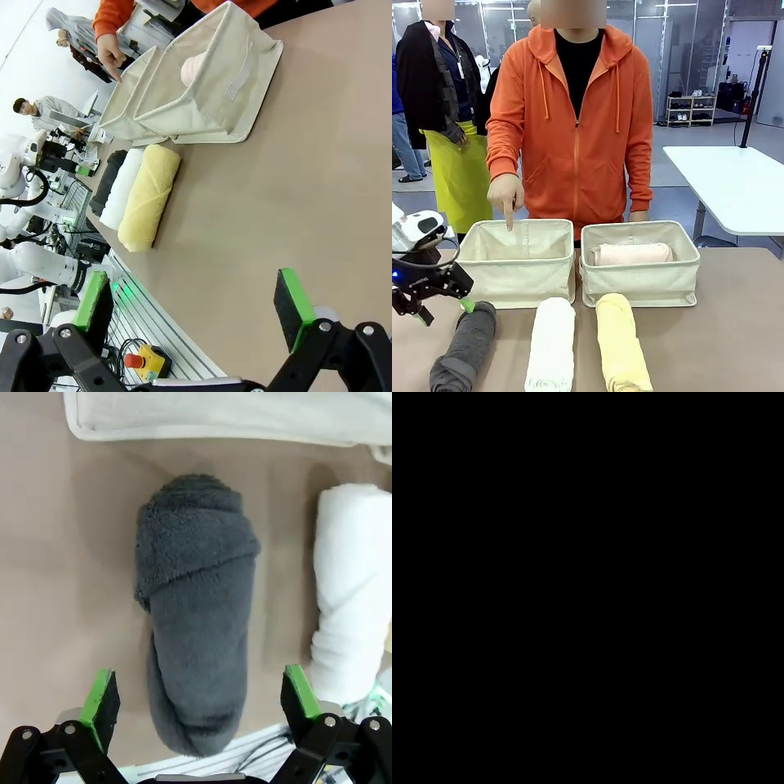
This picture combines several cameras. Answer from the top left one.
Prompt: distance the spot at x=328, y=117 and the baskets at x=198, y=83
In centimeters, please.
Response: 19.0 cm

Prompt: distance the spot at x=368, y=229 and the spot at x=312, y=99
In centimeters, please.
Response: 21.1 cm

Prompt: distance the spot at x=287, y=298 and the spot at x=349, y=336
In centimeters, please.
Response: 3.3 cm

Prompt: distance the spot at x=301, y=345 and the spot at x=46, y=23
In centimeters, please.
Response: 297.6 cm

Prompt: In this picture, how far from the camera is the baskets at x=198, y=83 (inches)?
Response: 16.1 in

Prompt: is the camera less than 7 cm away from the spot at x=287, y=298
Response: no

